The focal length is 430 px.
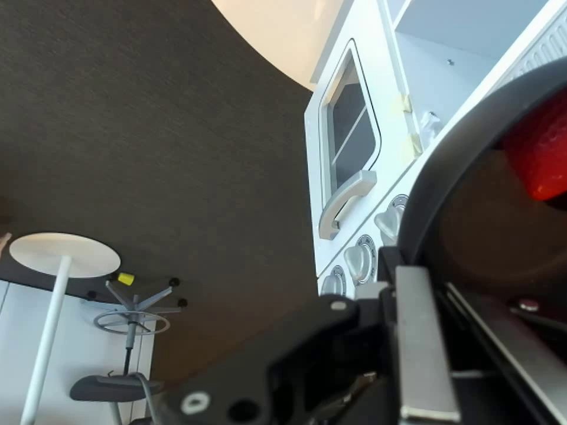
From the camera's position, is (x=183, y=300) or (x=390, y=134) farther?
(x=183, y=300)

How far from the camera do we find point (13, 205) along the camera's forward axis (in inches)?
89.28

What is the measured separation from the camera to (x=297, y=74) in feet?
2.387

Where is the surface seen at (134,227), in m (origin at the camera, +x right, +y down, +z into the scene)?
(-0.824, 0.084, 2.500)

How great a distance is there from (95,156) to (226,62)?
792 millimetres

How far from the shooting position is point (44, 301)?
10.027ft

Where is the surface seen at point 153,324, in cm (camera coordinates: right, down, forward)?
(-96.7, 84.3, 334.3)

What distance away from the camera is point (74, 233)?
2519 mm

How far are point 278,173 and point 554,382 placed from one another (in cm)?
206.0

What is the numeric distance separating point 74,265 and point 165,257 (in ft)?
1.803

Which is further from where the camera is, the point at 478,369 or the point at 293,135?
the point at 293,135

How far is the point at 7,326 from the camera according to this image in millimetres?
2859

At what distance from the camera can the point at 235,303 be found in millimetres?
3518

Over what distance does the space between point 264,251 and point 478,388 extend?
8.961ft

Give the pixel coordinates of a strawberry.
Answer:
(566, 139)

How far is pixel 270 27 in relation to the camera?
2.156ft

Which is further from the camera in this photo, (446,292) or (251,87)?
(251,87)

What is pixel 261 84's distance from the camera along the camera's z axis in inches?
65.32
